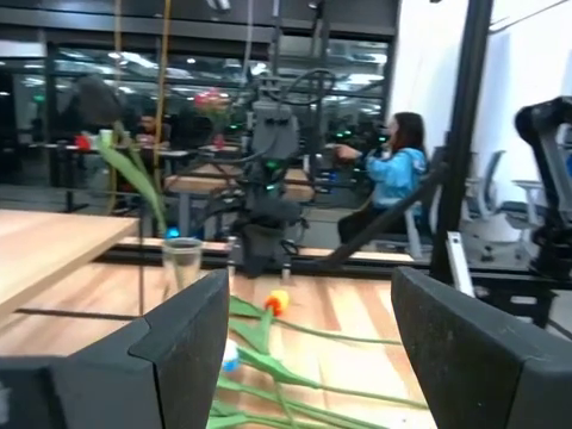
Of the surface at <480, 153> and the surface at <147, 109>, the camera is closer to the surface at <480, 153>.
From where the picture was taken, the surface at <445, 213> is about 75.1 centimeters away.
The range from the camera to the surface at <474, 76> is 69.6 centimeters.
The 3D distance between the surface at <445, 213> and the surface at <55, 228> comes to 65.5 centimeters.
